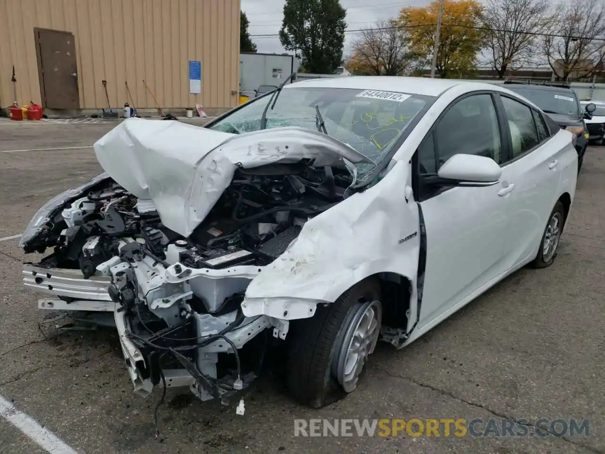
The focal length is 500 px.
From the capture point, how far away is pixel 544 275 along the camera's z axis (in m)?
4.67

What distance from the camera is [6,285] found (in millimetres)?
3889

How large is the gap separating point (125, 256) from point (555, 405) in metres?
2.46

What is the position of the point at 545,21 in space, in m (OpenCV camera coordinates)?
(21.72, -18.38, 44.84)

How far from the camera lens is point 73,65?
16.9 meters

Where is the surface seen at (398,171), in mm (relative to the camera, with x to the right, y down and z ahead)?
(508, -292, 2660)

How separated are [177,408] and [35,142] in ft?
36.6

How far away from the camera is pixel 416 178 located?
2.76 meters

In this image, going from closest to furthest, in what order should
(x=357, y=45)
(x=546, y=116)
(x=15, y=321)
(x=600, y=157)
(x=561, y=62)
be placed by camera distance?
1. (x=15, y=321)
2. (x=546, y=116)
3. (x=600, y=157)
4. (x=561, y=62)
5. (x=357, y=45)

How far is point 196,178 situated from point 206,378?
1.01m

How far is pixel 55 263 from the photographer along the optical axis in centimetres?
313

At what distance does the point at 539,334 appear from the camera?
359cm

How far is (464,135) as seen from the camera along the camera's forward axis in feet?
10.7

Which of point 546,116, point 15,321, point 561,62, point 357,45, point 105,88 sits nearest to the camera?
point 15,321

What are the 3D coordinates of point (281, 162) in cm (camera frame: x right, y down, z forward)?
(-11, -35, 270)

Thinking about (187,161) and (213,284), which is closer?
(213,284)

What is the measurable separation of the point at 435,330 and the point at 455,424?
1001 mm

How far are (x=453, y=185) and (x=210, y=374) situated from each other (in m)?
1.64

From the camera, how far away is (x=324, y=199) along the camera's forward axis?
2.92 meters

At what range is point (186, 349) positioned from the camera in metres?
2.15

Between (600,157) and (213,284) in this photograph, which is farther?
(600,157)

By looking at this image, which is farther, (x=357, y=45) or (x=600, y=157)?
(x=357, y=45)

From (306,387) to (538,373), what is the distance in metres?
1.56
